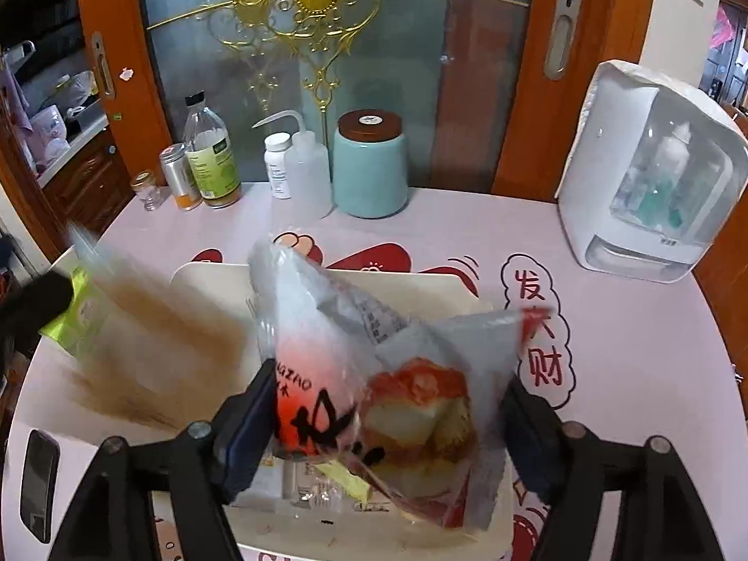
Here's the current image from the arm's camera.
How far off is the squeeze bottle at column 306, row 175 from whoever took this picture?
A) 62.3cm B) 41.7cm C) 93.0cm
B
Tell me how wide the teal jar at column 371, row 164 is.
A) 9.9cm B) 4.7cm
A
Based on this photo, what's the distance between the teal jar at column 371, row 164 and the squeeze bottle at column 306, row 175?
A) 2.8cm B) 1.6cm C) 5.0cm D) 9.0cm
D
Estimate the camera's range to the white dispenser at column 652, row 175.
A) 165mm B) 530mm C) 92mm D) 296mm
D
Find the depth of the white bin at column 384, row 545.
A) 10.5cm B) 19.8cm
B
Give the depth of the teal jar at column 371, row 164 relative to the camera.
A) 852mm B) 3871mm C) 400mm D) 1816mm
C
